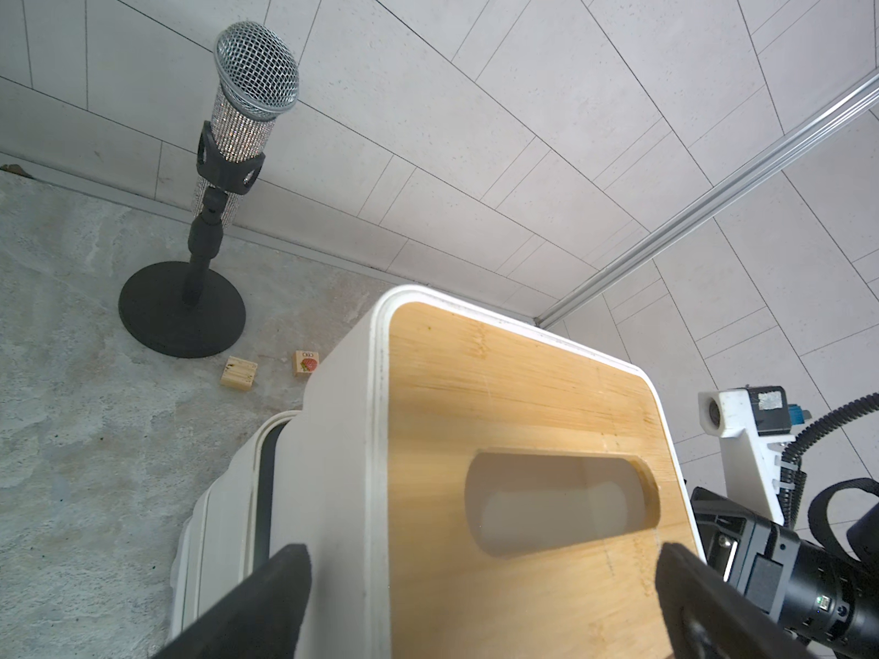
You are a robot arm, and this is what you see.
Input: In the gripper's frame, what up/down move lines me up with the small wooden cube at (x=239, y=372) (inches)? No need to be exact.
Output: 5 inches down
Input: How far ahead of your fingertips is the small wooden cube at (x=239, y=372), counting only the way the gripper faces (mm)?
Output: 300 millimetres
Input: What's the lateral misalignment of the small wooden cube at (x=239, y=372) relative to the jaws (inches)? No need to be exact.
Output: 11 inches left
